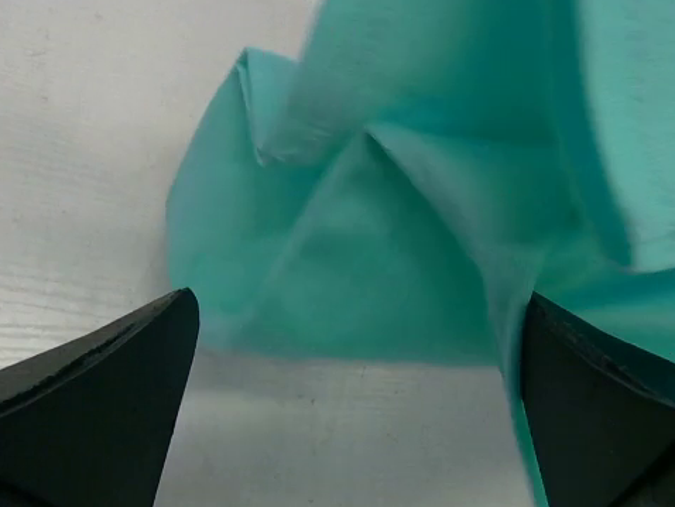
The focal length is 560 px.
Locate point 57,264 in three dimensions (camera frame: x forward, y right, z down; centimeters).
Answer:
(26.0, -12.7, 0.5)

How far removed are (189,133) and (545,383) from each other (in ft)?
0.800

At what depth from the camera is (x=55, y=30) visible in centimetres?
28.4

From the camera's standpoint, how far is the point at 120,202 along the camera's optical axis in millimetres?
280

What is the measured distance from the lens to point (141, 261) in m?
0.278

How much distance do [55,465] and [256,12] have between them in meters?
0.316

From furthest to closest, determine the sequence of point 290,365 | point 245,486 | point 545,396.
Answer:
point 290,365, point 245,486, point 545,396

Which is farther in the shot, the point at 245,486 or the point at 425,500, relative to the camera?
the point at 425,500

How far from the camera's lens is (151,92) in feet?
0.986

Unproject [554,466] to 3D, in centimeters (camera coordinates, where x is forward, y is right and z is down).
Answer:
(11.3, 4.5, 4.4)

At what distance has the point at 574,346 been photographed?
10.0 centimetres

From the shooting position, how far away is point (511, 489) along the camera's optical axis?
1.155 feet

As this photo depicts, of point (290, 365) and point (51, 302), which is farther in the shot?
point (290, 365)

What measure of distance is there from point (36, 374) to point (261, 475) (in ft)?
0.690

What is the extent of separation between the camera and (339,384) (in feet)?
1.025

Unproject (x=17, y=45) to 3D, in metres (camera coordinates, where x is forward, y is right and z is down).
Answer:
(0.274, -0.155, -0.101)

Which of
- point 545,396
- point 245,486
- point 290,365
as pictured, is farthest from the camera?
point 290,365

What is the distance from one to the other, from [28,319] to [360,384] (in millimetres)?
169

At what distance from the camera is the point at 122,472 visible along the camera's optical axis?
0.109 meters

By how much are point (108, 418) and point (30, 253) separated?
7.19 inches

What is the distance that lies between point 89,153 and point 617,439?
26.7 cm

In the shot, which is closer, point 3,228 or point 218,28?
point 3,228

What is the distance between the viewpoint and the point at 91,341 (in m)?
0.108
